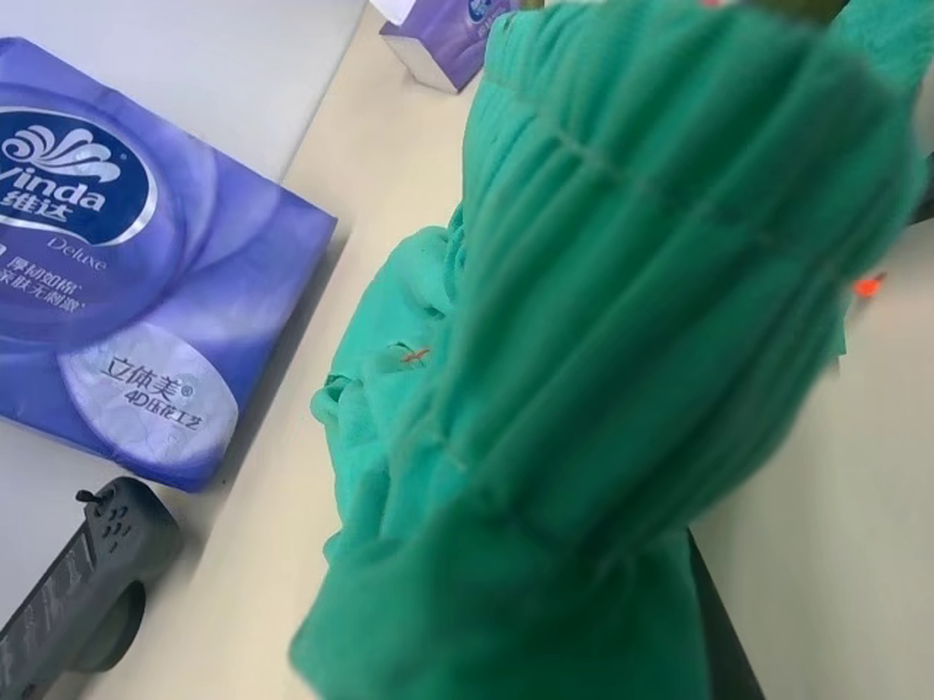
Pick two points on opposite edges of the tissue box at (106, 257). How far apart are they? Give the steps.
Actual span ~ 23.7 cm
Endpoints: (25, 424), (171, 125)
Span in the image = sqrt((171 - 25)**2 + (424 - 125)**2) = 333 px
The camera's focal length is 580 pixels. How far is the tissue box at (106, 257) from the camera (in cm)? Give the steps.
Distance = focal length * actual span / span in the image = 580 * 23.7 / 333 = 41.3 cm
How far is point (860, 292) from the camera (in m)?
0.21
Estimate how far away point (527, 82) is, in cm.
10.7
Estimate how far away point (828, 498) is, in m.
0.18
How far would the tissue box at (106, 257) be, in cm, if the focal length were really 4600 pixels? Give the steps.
Distance = focal length * actual span / span in the image = 4600 * 23.7 / 333 = 327.4 cm
